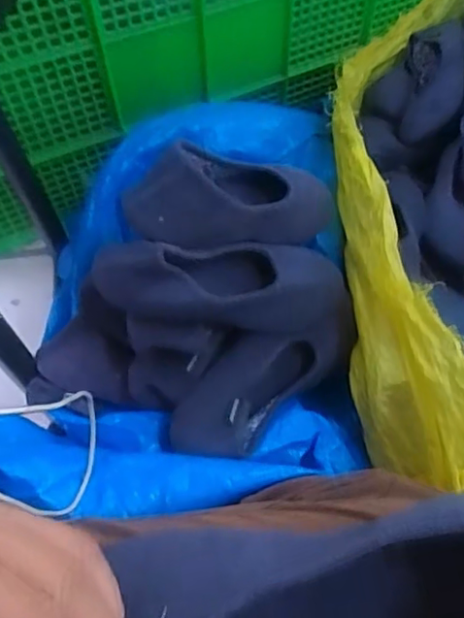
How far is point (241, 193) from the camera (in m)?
0.541
